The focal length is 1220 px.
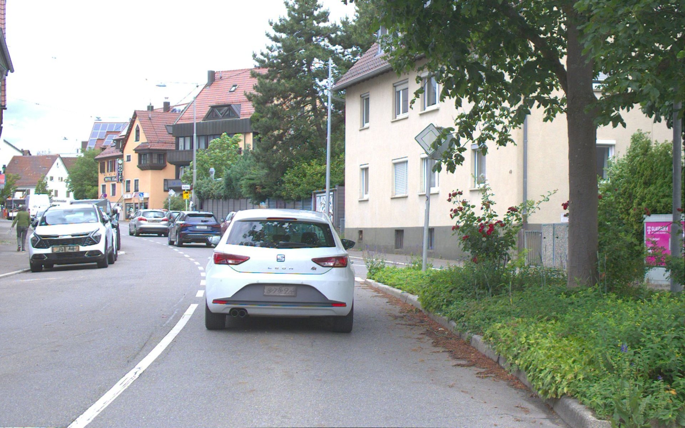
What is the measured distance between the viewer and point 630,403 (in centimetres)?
754

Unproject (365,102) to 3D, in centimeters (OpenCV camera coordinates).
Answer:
(105, -437, 5028)

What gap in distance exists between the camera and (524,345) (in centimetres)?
1075

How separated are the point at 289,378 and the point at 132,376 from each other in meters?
1.31

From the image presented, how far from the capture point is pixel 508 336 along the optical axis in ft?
38.0

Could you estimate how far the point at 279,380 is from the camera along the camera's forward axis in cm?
1010

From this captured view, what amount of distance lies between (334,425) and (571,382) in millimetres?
1756

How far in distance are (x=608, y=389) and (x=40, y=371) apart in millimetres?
5177

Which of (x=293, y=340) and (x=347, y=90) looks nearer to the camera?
(x=293, y=340)

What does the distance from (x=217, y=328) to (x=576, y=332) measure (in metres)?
5.09

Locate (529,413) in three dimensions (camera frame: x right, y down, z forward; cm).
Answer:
(136, 146, 878)

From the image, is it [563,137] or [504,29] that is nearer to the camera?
[504,29]

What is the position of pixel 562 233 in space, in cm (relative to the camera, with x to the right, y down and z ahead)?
(596, 62, 3280)

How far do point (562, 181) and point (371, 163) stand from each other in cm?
1500

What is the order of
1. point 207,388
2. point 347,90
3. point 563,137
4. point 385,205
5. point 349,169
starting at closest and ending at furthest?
point 207,388
point 563,137
point 385,205
point 347,90
point 349,169

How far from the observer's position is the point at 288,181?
5987 centimetres

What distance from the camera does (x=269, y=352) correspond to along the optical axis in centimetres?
1208

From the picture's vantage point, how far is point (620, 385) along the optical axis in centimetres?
760

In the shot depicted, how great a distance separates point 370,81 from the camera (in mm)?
48204

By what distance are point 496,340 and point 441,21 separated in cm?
435

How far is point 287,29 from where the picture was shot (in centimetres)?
5833

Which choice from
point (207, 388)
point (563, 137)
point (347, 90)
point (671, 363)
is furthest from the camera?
point (347, 90)

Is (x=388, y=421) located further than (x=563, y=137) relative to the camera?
No
